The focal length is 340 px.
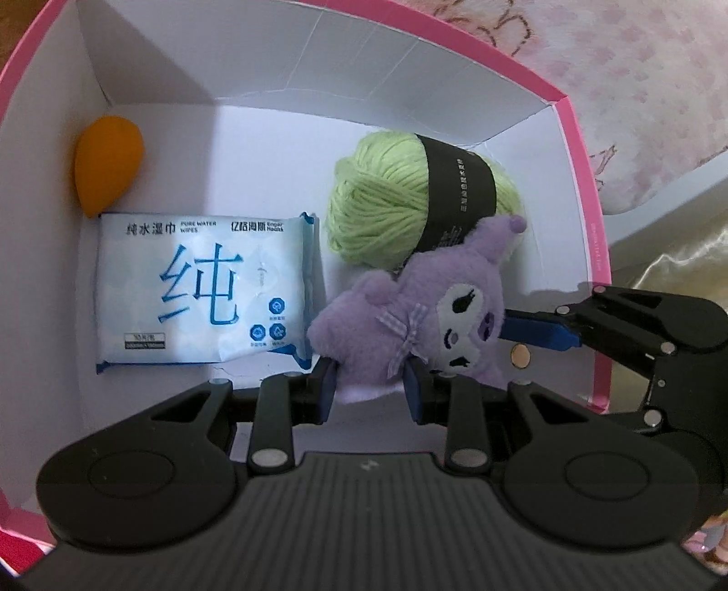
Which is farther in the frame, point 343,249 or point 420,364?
point 343,249

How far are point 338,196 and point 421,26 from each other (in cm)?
10.0

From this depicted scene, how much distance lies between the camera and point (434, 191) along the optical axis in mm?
154

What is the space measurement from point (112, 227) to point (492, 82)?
22.6cm

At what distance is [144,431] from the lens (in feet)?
0.20

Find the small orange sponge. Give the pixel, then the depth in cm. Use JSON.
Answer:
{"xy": [108, 163], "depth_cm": 12.6}

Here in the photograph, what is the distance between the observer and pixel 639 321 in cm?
12.6

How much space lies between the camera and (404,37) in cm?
13.6

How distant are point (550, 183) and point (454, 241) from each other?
95mm

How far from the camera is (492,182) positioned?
0.17 m

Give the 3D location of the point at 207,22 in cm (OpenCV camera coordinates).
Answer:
(-7.3, -11.9, 10.9)

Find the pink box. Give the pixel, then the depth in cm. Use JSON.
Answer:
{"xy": [587, 191], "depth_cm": 17.2}

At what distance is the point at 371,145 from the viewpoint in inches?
6.56

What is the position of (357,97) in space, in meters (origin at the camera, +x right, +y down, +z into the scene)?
(-0.006, -0.114, 0.190)

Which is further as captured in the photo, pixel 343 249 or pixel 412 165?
pixel 343 249

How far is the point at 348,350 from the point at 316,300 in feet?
0.18

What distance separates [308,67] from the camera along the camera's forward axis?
6.15 inches

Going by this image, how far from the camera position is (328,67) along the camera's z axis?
0.520ft

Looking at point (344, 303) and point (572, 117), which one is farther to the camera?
point (572, 117)
